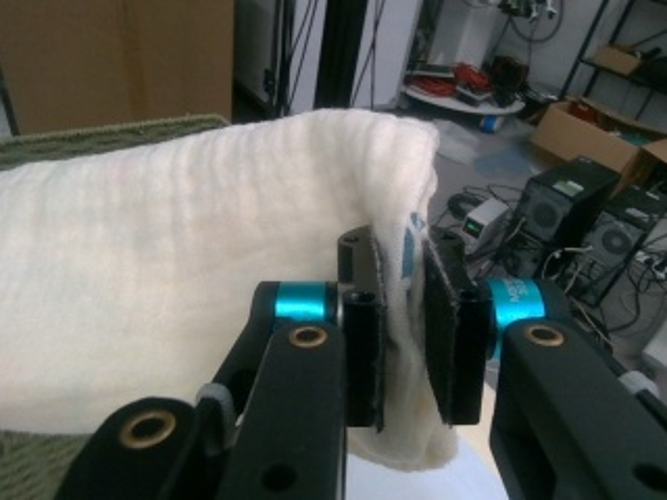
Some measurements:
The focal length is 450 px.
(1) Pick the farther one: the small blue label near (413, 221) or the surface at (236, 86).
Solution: The surface at (236, 86)
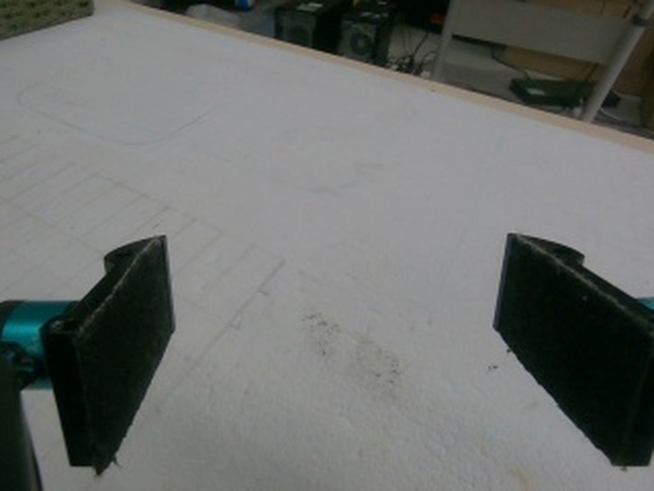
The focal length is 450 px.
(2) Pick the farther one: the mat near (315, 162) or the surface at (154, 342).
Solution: The mat near (315, 162)
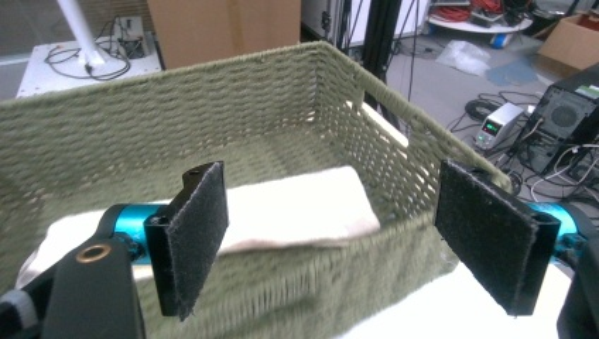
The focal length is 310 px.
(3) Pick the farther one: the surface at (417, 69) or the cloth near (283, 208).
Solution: The surface at (417, 69)
